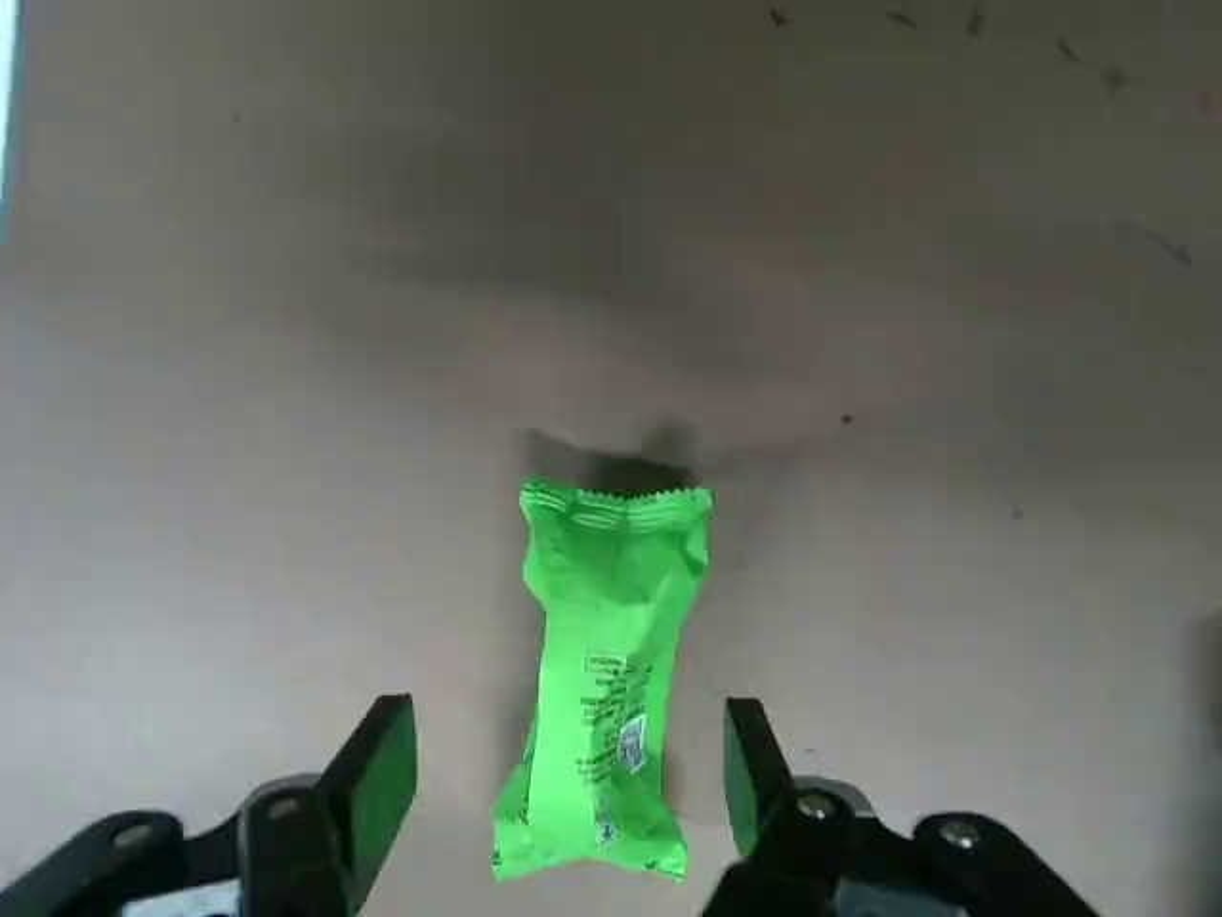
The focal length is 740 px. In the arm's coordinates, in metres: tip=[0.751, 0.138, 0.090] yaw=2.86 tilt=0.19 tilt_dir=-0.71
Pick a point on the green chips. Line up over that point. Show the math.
Green chips: pixel (602, 679)
Going straight down, the gripper lands at: (600, 674)
Error right in the picture ≈ 0.000 m
Error up in the picture ≈ -0.001 m
Picture right, in the arm's axes = (cos(yaw), sin(yaw)) = (cos(2.86), sin(2.86)) = (-0.961, 0.278)
Picture up, in the arm's axes = (-sin(yaw), cos(yaw)) = (-0.278, -0.961)
Move = error right * picture right + error up * picture up = 0.000 * (-0.961, 0.278) + (-0.001) * (-0.278, -0.961) = (0.000, 0.001) m
Target = tip + move = (0.751, 0.138) + (0.000, 0.001) = (0.751, 0.139) m
Length of the move = sqrt(0.000^2 + 0.001^2) = 0.001 m
Lined up to begin with (within 0.02 m)? 0.001 < 0.02, so yes
